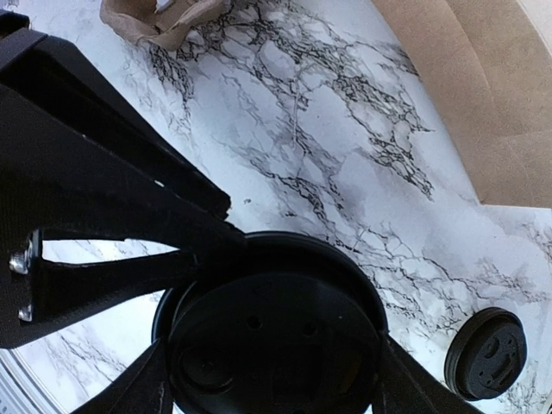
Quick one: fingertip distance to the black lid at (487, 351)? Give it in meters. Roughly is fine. 0.21 meters
